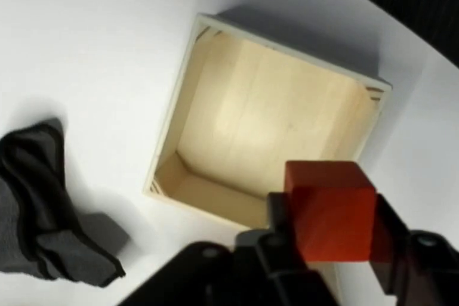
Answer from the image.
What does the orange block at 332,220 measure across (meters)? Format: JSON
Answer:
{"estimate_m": 0.032}
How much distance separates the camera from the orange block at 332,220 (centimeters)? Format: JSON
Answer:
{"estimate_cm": 15.6}
